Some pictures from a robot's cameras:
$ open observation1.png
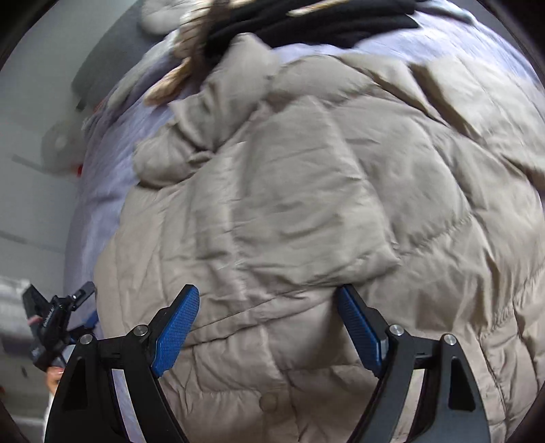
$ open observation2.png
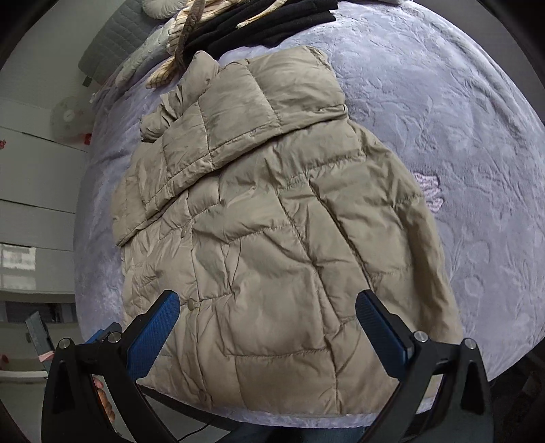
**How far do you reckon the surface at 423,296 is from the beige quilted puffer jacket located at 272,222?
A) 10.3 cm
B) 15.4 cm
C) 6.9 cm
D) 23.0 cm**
B)

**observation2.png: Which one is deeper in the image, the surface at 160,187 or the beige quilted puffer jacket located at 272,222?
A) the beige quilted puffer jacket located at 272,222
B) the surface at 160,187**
B)

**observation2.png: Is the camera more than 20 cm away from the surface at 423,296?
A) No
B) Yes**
A)

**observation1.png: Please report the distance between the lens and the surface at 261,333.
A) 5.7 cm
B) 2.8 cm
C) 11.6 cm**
C)

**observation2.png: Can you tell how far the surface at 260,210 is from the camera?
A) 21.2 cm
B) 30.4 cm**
A)

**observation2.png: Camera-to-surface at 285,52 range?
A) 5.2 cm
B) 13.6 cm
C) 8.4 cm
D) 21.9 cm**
D)

